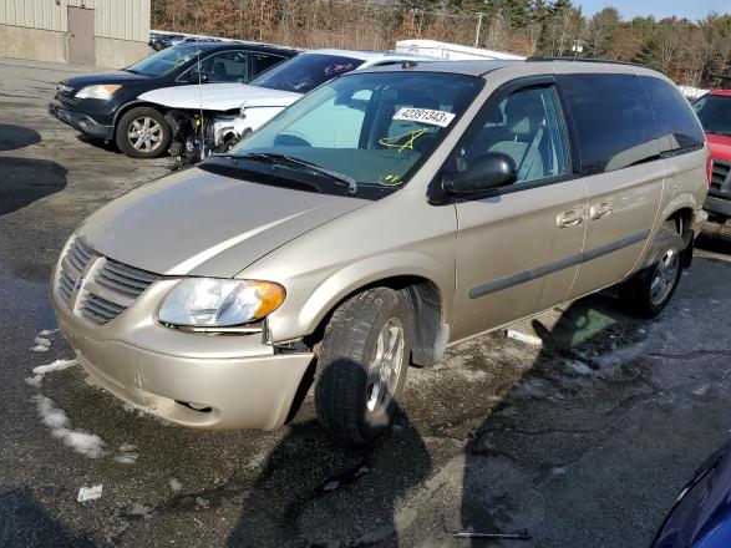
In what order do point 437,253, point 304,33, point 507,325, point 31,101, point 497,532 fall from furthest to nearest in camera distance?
point 304,33 → point 31,101 → point 507,325 → point 437,253 → point 497,532

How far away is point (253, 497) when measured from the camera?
2.74m

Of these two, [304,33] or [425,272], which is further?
[304,33]

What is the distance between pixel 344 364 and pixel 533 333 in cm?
229

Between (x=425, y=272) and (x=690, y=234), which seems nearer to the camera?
(x=425, y=272)

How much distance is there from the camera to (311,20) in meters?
42.0

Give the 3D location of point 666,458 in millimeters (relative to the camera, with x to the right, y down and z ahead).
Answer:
(1524, 935, 3276)

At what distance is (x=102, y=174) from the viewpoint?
860cm

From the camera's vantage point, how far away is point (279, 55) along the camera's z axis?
10.8 meters

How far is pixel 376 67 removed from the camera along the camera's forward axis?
4255 millimetres

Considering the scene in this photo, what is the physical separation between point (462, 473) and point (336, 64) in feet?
22.2

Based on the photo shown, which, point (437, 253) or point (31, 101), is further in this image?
point (31, 101)

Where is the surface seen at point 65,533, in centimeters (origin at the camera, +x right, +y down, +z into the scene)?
(-113, 98, 246)

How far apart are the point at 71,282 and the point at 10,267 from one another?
247 centimetres

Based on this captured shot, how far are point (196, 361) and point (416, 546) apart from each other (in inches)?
44.0

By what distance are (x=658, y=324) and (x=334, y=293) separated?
3451 millimetres

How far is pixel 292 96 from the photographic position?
8.15 meters

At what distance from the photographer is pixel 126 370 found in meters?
2.71

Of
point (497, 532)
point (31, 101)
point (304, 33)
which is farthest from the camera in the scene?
point (304, 33)

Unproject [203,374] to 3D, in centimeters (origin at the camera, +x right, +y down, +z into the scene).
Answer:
(-63, 39, 256)

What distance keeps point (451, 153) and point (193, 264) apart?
1.40 meters

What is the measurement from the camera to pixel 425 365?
11.3ft

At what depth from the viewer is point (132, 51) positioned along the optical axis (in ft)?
102
